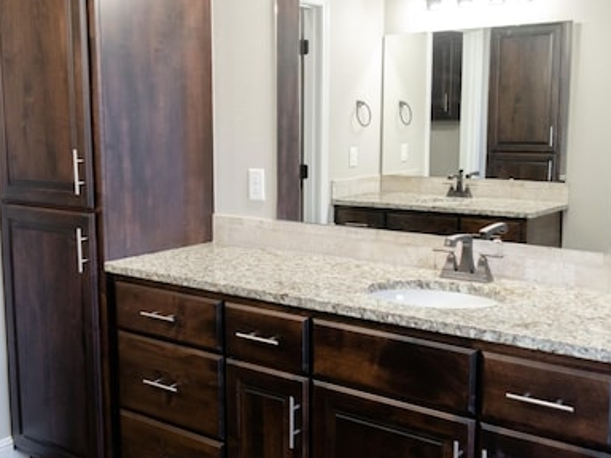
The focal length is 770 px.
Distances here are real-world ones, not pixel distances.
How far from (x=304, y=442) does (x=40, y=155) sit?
138 cm

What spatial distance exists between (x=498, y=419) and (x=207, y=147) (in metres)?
1.60

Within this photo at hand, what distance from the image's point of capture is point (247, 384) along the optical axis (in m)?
2.31

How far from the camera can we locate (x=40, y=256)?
2791 mm

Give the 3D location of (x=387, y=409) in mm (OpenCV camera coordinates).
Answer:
(213, 471, 2019)

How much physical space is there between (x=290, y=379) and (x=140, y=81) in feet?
3.89

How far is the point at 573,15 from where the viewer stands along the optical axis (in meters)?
2.20

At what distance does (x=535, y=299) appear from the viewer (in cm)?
213

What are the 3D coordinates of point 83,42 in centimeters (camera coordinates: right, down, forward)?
(-73, -62, 254)

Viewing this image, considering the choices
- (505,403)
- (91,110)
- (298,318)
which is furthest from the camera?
(91,110)

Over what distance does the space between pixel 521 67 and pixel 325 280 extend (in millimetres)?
861

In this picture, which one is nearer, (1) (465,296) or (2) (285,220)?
(1) (465,296)

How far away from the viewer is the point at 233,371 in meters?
2.34

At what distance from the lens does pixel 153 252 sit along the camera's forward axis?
2.81m

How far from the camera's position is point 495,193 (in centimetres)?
241

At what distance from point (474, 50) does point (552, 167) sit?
44 centimetres

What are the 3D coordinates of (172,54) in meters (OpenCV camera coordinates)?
(-0.48, -0.63, 2.79)

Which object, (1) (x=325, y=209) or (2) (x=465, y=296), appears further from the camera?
(1) (x=325, y=209)

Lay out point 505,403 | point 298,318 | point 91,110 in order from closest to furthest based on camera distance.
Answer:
1. point 505,403
2. point 298,318
3. point 91,110

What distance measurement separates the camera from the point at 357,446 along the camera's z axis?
2.09 metres

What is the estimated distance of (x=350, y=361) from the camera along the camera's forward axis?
6.81 ft

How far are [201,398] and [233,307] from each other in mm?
339

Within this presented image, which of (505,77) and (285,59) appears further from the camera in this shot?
(285,59)
